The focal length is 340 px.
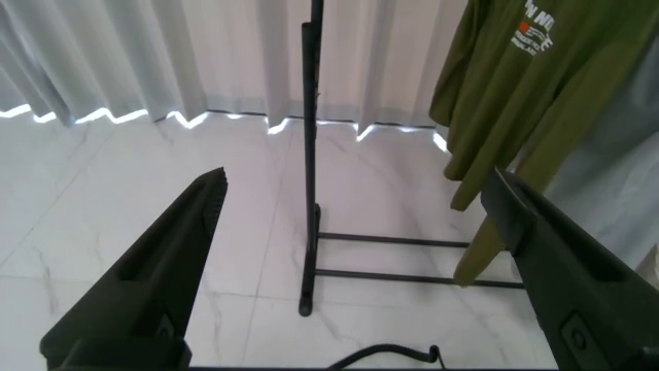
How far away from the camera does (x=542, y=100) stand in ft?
1.817

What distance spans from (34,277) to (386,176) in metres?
1.242

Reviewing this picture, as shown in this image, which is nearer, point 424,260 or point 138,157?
point 424,260

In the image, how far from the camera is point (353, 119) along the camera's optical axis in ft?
5.216

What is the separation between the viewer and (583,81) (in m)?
0.496

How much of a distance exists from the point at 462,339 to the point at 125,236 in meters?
1.122

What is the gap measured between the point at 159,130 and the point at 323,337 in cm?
116.7

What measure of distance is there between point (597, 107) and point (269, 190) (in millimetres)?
1034

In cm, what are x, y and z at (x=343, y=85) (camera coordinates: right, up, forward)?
(6.9, 44.3, 145.7)

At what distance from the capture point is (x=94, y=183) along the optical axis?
4.165 ft

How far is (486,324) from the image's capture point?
0.984m

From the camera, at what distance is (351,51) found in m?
1.337

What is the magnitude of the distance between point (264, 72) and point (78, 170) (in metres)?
0.833

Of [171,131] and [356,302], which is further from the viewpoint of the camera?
[171,131]

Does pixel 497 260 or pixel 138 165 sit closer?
pixel 497 260

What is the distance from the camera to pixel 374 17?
1.209 metres

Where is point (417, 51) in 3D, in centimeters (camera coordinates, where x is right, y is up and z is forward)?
(35.6, 53.6, 131.3)

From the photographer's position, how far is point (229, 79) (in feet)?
4.833

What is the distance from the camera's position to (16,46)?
1.258 metres

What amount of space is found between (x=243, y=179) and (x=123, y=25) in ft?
2.357

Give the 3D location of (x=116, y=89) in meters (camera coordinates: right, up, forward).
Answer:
(-0.914, 0.422, 1.431)
